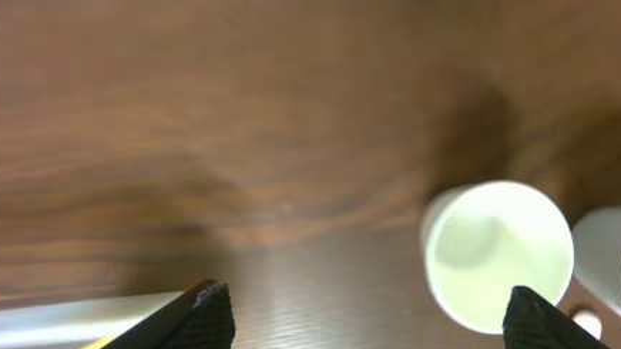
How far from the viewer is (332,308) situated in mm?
317

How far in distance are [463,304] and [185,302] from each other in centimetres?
20.2

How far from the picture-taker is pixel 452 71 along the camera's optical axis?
301mm

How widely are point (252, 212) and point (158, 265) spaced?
72 mm

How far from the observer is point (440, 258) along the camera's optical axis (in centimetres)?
30.4

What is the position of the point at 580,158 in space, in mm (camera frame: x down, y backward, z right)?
(-10, -296, 184)

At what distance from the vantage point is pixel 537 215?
239 millimetres

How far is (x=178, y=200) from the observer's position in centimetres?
32.2

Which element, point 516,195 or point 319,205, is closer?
point 516,195

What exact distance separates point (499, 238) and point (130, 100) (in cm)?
26.1

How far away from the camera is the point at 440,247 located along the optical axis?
0.304m

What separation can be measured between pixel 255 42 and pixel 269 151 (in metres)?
0.074

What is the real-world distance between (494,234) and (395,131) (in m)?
0.095

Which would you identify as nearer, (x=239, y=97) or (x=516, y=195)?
(x=516, y=195)

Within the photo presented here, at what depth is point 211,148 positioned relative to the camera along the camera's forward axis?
1.043 feet

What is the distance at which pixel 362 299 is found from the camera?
12.40 inches

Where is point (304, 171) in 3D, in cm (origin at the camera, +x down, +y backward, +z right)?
(-0.2, -31.3, -0.3)

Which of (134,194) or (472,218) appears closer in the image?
(472,218)

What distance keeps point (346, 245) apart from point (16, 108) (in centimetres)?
23.9

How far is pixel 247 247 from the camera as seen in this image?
0.320m

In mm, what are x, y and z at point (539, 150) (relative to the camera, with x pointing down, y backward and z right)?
(-16, -298, 156)
